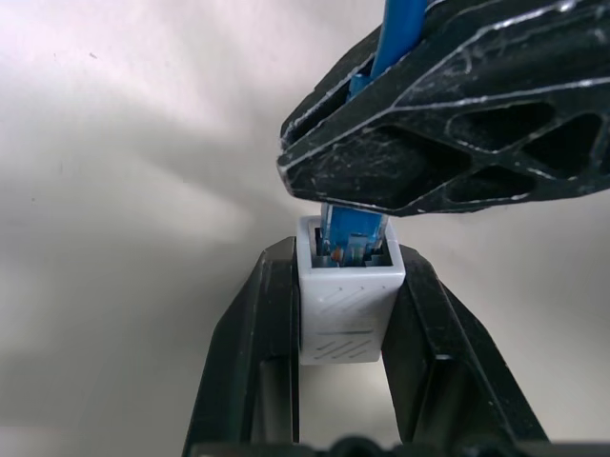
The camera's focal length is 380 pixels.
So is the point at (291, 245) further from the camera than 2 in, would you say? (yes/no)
yes

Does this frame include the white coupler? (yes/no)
yes

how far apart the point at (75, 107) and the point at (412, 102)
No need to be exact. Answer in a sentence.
I'd say 3 in.

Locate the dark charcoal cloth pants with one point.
I can't see the dark charcoal cloth pants here.

